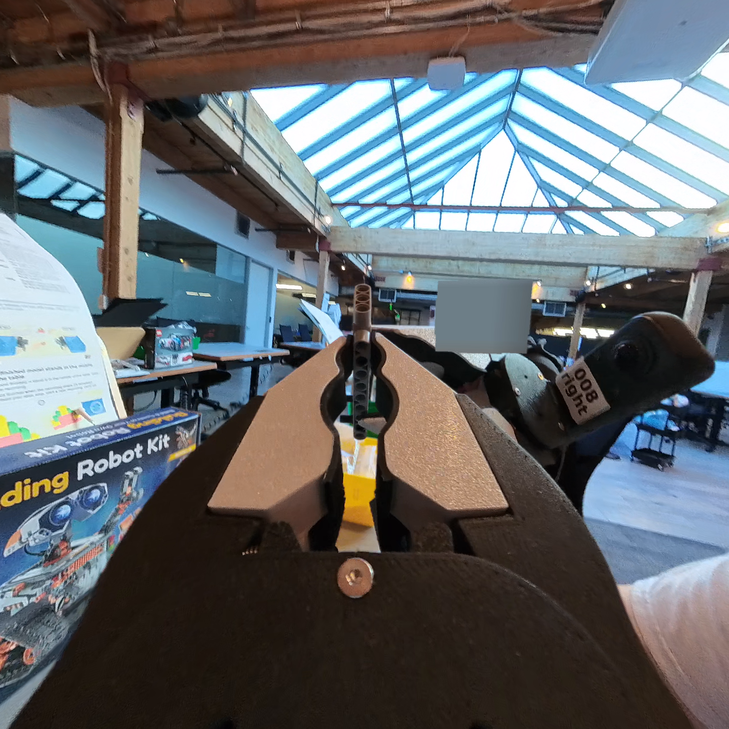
The blue kit box near (79, 513) and the yellow block near (357, 501): which is further from the camera? Tell me briefly.
The yellow block.
Find the distance between the yellow block near (357, 501) and the blue kit box near (79, 513). Answer in m. Tell me briefly.
Around 0.399 meters.
Camera distance of the printed instruction sheet near (43, 315), in m? Answer in a sentence.
I'd say 0.412 meters.
quick check: point (674, 656) or point (315, 373) closer to cam? Tell me briefly.
Point (315, 373).
What's the z-distance of point (237, 32) from the camera, in m? Answer in a sentence.
Point (237, 32) sits about 2.162 meters away.
